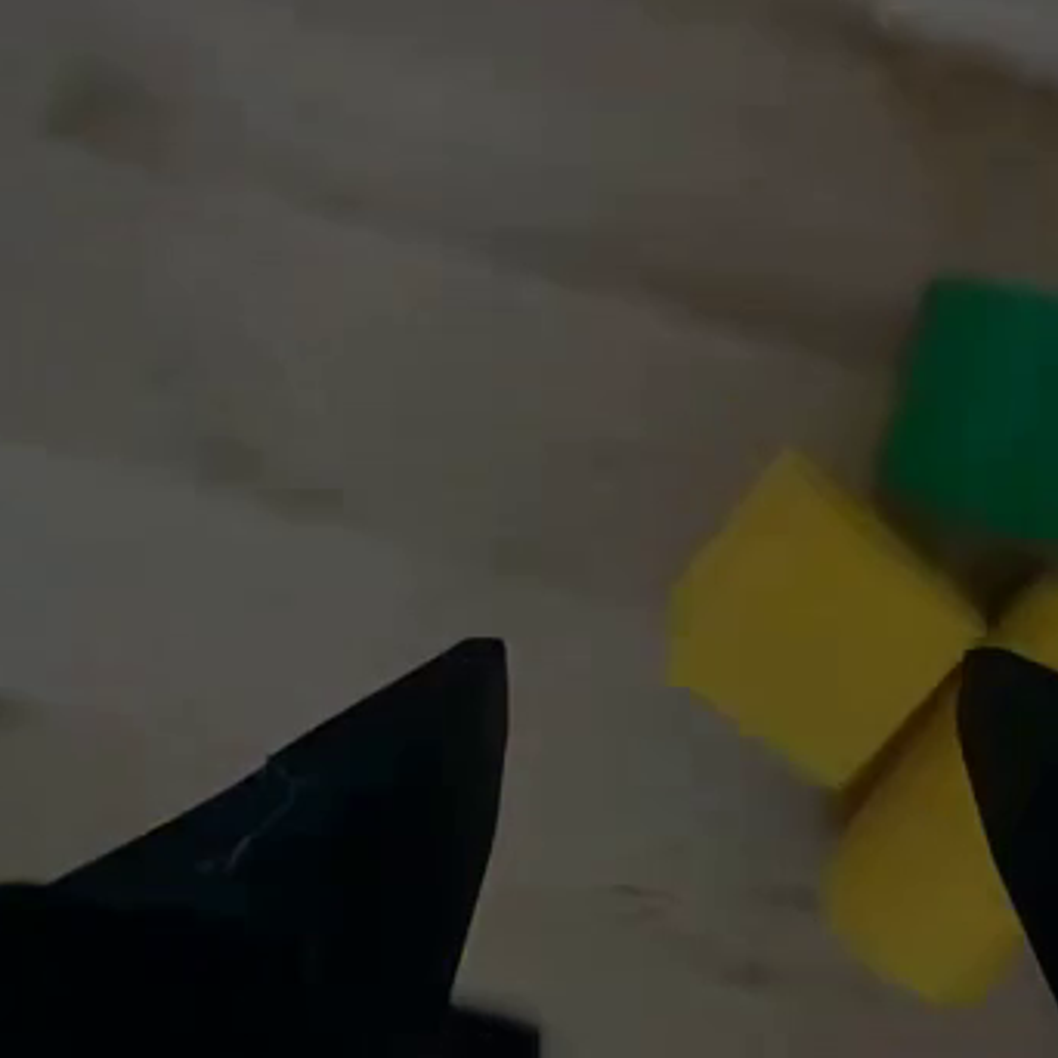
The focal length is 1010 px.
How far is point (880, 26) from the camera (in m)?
0.136
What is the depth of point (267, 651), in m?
0.167
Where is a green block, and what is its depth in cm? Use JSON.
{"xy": [1050, 382], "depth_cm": 13.5}
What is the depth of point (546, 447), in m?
0.155
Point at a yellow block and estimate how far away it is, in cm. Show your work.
Pixel: (821, 626)
Opposite edges: (737, 720), (889, 533)
Apparent size = √((889 − 737)² + (720 − 533)²) = 241 px
Actual size ≈ 3.1 cm
Distance = focal length × actual size ÷ apparent size = 1010 × 3.1 ÷ 241 = 13.0 cm
